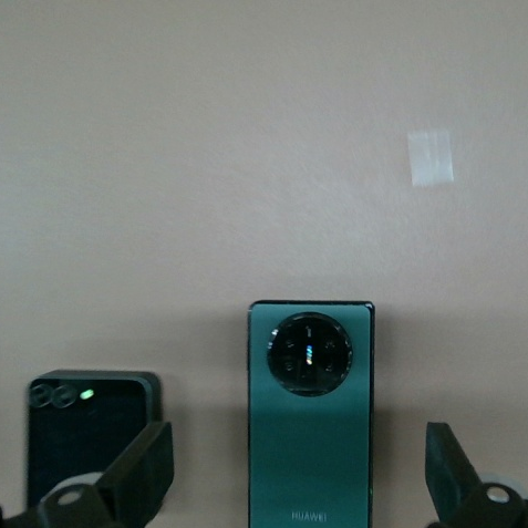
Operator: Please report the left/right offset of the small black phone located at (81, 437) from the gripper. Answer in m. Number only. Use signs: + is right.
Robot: -0.126
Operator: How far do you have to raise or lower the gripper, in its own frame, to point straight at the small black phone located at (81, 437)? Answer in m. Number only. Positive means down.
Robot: 0.037
